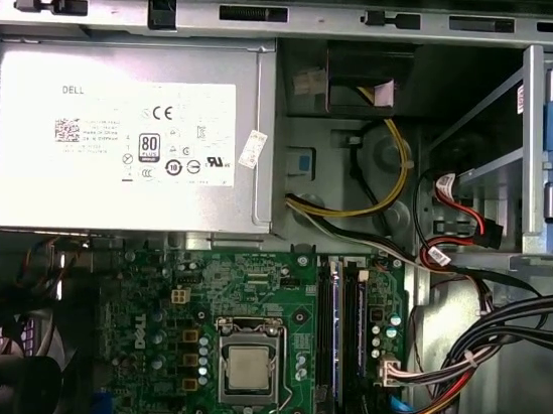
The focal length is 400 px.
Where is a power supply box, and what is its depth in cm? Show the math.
Location: (121, 135)
Opposite edges: (131, 229), (135, 41)
Apparent size = √((135 - 131)² + (229 - 41)²) = 188 px
True size ≈ 7.8 cm
Distance from the camera = focal length × true size / apparent size = 400 × 7.8 / 188 = 16.6 cm
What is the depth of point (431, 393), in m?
0.277
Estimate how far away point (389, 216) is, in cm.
31.9
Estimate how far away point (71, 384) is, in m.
0.238
